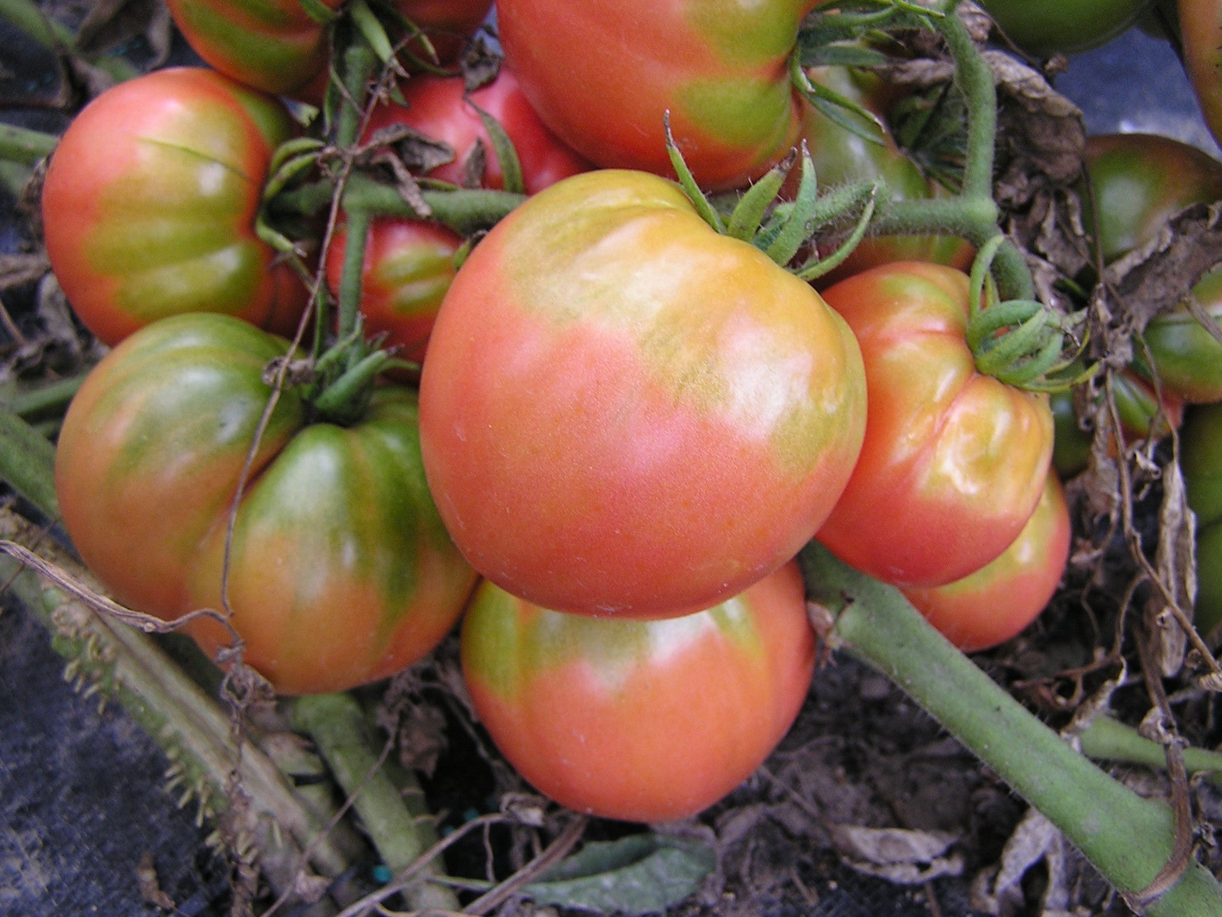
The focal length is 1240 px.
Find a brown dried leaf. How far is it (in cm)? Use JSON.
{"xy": [897, 852], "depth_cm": 30.1}
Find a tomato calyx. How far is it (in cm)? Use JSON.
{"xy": [1021, 334], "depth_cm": 23.4}
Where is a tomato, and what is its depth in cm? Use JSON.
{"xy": [633, 405], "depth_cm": 20.5}
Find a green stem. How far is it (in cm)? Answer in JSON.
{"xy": [391, 203], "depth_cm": 27.9}
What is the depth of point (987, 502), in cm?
24.4
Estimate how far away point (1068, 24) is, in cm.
30.0
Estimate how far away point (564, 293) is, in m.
0.211
